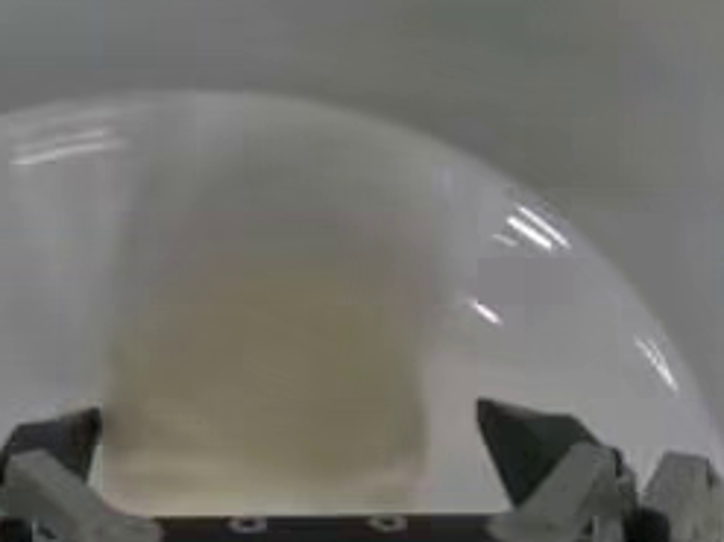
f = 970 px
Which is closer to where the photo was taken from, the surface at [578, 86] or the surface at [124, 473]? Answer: Should be the surface at [124, 473].
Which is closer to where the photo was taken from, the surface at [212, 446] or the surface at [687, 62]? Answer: Should be the surface at [212, 446].
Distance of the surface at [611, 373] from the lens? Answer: The surface at [611, 373] sits about 0.270 meters away.
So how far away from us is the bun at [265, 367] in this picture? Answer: Approximately 0.248 meters.
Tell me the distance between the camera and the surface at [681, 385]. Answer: That's 0.273 meters.
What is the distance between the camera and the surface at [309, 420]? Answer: The surface at [309, 420] sits about 0.254 meters away.
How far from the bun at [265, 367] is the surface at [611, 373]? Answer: ~0.093 meters
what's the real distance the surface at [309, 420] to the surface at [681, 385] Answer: ~0.101 meters
